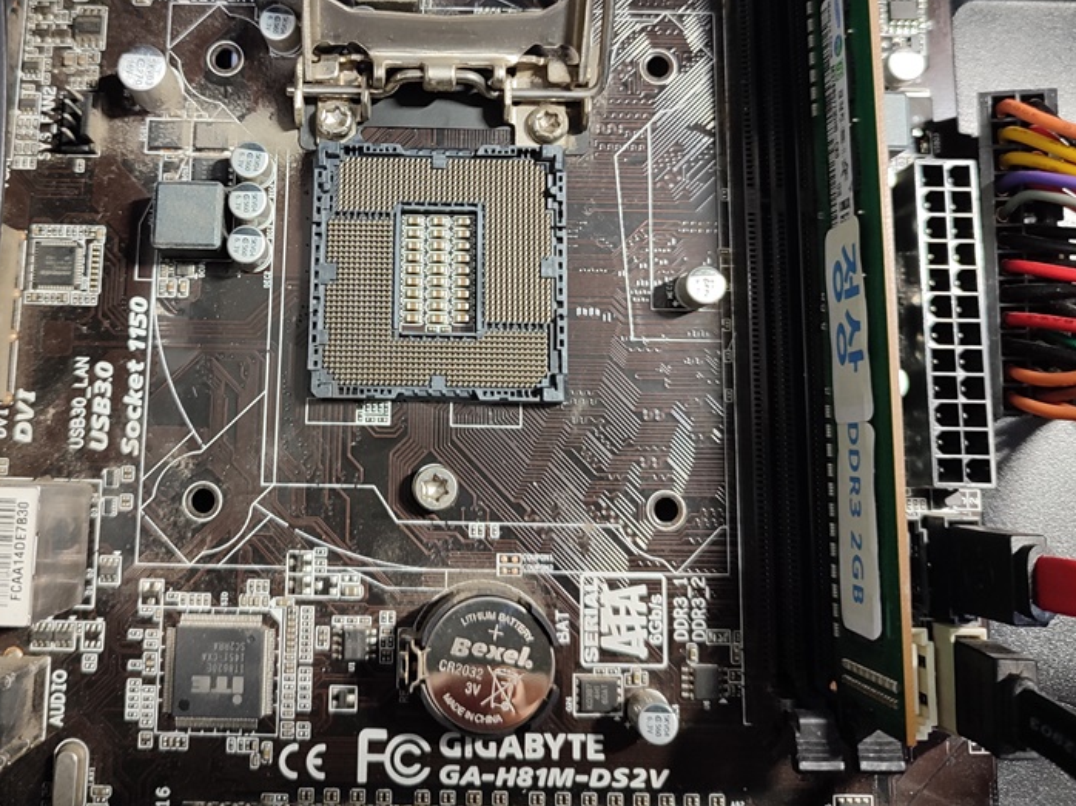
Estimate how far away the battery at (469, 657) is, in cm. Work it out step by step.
Endpoints: (399, 659), (557, 660)
Real span: about 2.5 cm
Span in pixels = sqrt((557 - 399)^2 + (660 - 659)^2) = 158 px
Focal length: about 1090 px
Depth = focal length * real span / span in pixels = 1090 * 2.5 / 158 = 17.2 cm
